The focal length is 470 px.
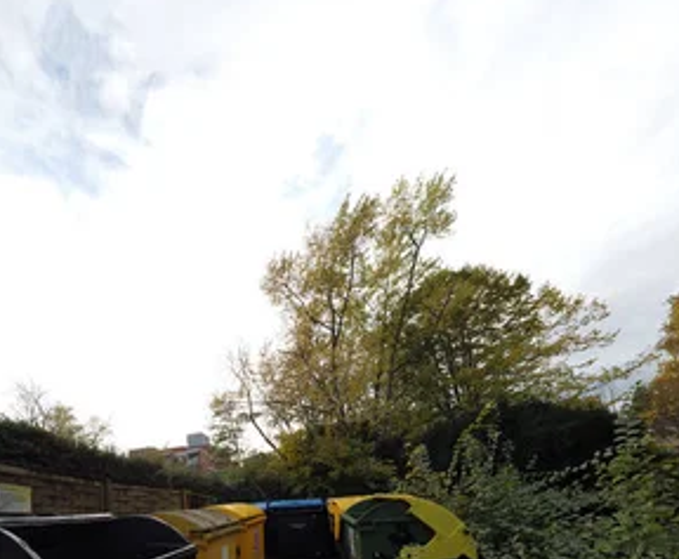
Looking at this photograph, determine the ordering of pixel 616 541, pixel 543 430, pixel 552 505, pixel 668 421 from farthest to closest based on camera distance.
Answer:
pixel 668 421, pixel 543 430, pixel 552 505, pixel 616 541

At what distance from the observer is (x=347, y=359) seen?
53.1 ft

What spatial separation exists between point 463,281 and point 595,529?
13.7 meters

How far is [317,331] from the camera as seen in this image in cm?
1649

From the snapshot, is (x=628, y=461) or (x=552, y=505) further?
(x=552, y=505)

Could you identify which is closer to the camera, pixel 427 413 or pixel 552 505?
pixel 552 505

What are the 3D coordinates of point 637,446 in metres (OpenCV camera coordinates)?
(2.03, 1.32, 4.18)

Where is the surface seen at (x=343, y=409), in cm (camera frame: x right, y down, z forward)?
(-14, 429, 1528)

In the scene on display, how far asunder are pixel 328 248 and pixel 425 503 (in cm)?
1182

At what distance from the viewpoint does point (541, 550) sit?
450 cm

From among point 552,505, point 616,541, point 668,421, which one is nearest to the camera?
point 616,541

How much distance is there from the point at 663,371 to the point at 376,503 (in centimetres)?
2547

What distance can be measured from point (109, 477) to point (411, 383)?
12.3 meters

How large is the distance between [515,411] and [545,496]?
8.21 metres

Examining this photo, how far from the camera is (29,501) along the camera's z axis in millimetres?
3591

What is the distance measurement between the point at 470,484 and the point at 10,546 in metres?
6.07

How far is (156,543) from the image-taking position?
3.38 m

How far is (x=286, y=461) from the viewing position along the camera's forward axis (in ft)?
46.7

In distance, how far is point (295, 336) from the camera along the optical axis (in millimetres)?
16366

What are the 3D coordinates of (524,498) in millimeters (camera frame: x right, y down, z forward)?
(1967, 2643, 6105)

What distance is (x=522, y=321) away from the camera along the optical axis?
1907cm

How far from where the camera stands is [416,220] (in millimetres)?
16798

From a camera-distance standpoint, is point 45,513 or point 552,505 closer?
point 45,513
